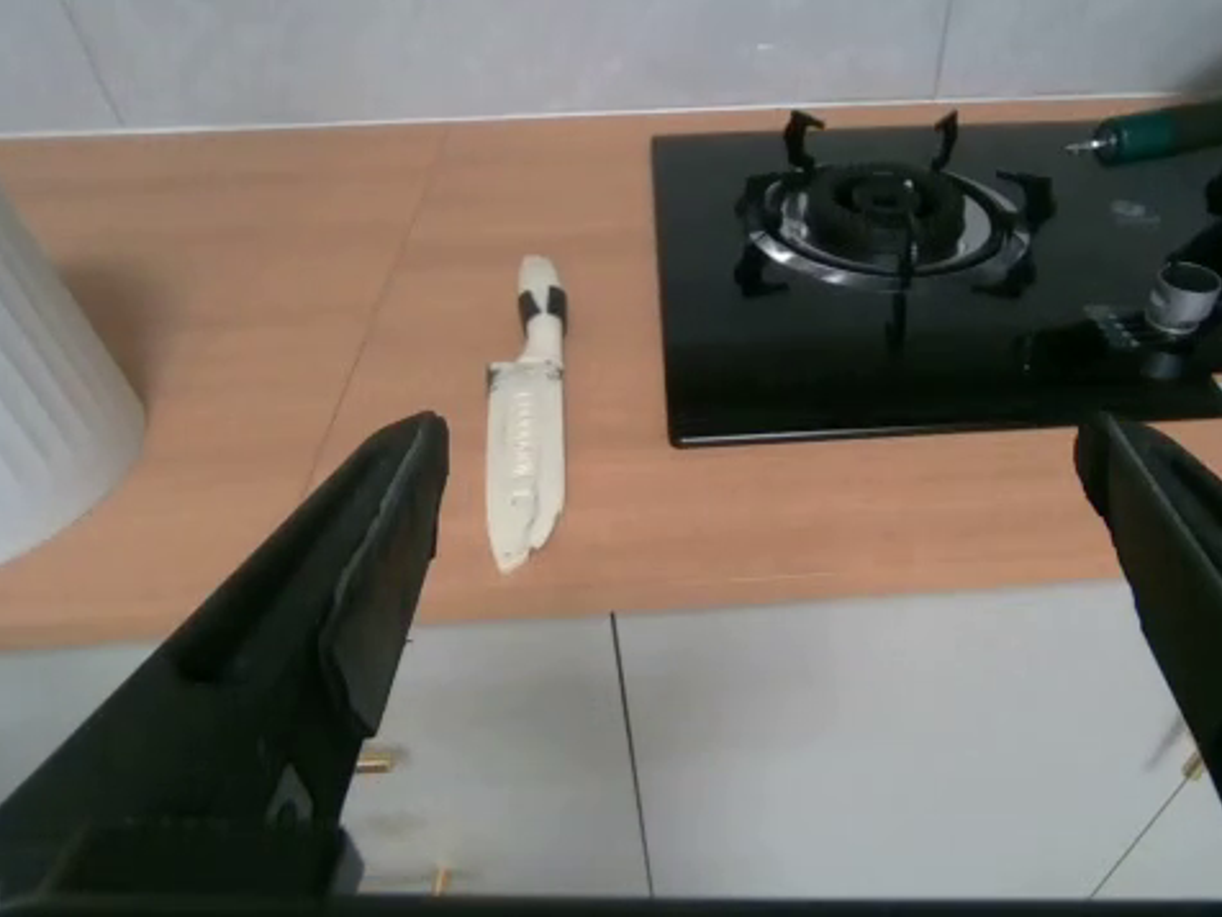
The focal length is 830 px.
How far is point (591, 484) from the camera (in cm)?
40.8
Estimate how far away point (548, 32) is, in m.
0.745
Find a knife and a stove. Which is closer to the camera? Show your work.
Knife: at (522, 381), depth ≈ 44.1 cm
Stove: at (933, 278), depth ≈ 51.5 cm
Comparison: 44.1 < 51.5
Closer: knife
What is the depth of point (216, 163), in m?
0.654
